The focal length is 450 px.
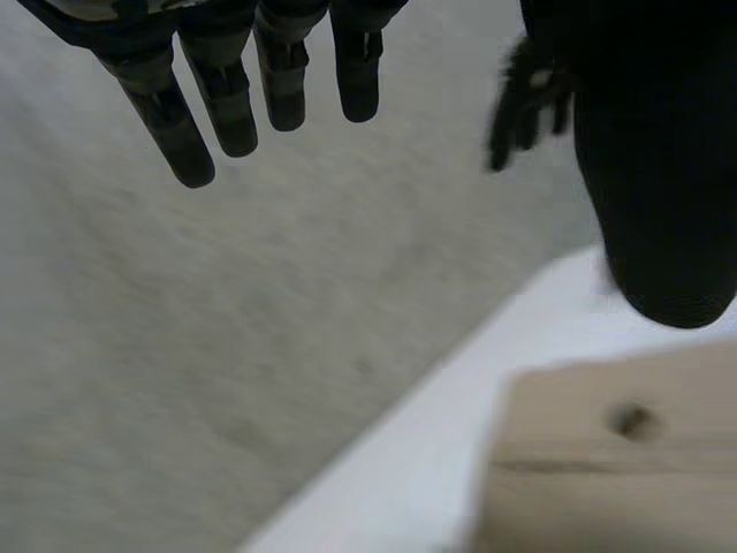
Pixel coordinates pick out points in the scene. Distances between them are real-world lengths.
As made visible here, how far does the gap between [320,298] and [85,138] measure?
1.139 feet

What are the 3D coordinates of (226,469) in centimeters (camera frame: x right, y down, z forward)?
(-16.8, 22.2, 52.8)

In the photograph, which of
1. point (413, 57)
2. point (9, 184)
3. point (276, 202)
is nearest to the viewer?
point (9, 184)

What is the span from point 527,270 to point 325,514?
1.816 feet

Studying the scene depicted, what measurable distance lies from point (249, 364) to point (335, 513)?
208mm

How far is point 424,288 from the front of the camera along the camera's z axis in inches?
27.90

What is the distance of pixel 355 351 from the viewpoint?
2.081ft

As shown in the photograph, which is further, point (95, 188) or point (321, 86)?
point (321, 86)

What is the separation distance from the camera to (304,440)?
57.6 cm

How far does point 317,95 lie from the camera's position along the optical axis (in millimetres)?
697

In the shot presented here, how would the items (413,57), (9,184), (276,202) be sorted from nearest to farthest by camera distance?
(9,184), (276,202), (413,57)

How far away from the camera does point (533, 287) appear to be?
75.8 cm

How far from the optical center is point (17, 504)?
0.439m

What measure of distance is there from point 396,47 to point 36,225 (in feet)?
2.030

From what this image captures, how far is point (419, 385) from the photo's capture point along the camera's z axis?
660mm

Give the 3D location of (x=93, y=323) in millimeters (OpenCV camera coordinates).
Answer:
(-307, 48, 500)

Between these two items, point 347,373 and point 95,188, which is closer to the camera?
point 95,188

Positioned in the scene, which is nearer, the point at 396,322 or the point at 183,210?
the point at 183,210

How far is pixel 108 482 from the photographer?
475mm

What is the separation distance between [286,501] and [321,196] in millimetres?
411

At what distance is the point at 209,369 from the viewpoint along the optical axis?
54.3 centimetres

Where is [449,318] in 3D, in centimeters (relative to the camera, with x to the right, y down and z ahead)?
(12.7, 6.0, 71.9)

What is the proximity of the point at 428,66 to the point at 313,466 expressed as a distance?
69.4cm
